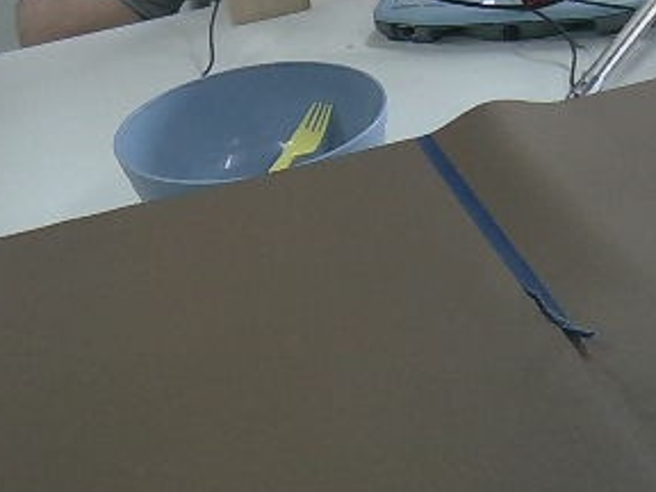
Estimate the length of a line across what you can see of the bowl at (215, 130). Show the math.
True size ≈ 19.5 cm
Opposite edges: (117, 153), (383, 89)
Size in pixels = √((383 − 117)² + (153 − 89)²) = 274 px
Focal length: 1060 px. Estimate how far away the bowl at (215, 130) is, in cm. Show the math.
Distance from the camera = focal length × true size / size in pixels = 1060 × 19.5 / 274 = 75.4 cm
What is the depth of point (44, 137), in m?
1.01
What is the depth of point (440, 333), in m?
0.51
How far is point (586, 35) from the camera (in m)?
1.01
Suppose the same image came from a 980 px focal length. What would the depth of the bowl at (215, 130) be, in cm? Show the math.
Distance from the camera = focal length × true size / size in pixels = 980 × 19.5 / 274 = 69.7 cm
